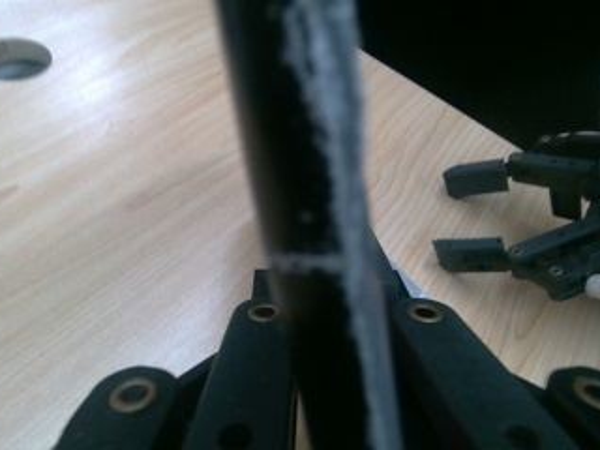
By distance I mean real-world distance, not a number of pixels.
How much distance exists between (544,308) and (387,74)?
0.785ft

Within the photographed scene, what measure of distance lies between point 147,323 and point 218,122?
0.508ft

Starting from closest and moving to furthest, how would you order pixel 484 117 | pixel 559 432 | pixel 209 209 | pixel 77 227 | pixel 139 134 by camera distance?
pixel 559 432 < pixel 77 227 < pixel 209 209 < pixel 139 134 < pixel 484 117

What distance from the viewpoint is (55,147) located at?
0.243m

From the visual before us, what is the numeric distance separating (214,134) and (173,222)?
0.080 metres

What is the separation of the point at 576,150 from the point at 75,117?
1.050 feet

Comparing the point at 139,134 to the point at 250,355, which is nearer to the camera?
the point at 250,355

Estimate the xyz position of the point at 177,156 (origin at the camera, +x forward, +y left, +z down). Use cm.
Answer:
(26.3, 8.1, -4.5)

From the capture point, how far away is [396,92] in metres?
0.370

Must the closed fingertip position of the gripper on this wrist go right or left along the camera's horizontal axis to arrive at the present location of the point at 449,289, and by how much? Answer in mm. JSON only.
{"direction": "right", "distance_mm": 88}

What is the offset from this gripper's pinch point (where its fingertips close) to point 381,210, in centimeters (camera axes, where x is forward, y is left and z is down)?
(16.9, -5.1, -1.6)

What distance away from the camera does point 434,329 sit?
69 mm

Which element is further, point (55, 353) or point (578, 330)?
point (578, 330)

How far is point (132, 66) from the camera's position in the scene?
0.302 metres

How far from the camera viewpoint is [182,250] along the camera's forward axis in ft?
0.740

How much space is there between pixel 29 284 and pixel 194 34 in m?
0.250

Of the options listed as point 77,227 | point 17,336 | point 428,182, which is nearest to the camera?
point 17,336

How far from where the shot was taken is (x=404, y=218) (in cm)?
28.4

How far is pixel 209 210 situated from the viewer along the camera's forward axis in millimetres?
245

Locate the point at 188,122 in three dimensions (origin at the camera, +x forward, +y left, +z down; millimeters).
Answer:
(283, 79, -72)

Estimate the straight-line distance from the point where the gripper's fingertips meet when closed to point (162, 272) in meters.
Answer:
0.131

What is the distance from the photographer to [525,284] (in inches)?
10.92

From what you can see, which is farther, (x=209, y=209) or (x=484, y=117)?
(x=484, y=117)

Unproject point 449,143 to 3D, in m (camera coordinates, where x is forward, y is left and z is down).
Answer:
(0.346, -0.124, -0.068)

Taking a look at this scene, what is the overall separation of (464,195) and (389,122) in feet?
0.291

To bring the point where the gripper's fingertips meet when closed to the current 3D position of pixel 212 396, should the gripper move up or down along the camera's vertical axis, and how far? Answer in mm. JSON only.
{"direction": "down", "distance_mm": 17}

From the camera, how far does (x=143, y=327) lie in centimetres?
19.6
